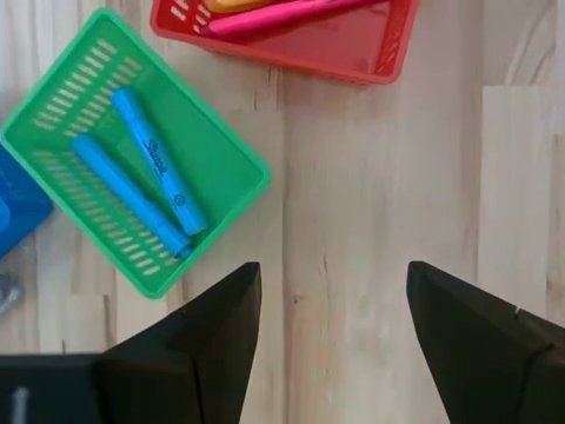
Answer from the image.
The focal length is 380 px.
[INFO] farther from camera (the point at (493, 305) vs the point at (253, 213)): point at (253, 213)
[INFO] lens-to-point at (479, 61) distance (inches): 10.0
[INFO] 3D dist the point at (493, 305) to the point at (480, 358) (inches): 0.4
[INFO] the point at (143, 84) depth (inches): 11.6
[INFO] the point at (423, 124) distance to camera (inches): 10.3
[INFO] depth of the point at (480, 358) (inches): 2.7
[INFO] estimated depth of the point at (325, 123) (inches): 10.8
